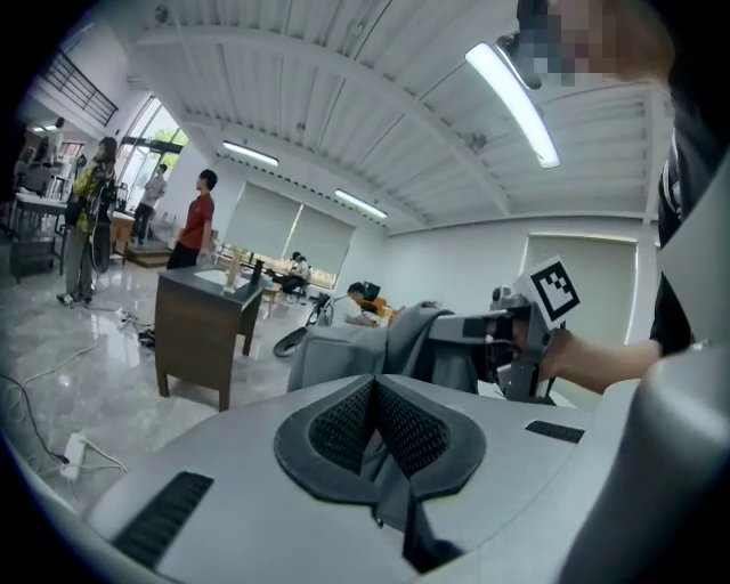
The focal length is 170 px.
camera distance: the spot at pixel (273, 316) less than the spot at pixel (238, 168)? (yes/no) yes
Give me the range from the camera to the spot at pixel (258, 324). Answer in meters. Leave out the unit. 2.04
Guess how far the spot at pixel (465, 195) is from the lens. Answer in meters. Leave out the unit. 2.39
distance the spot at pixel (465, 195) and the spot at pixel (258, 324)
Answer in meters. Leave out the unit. 3.67
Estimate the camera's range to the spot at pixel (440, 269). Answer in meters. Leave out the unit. 3.23
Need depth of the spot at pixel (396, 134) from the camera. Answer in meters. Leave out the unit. 1.70
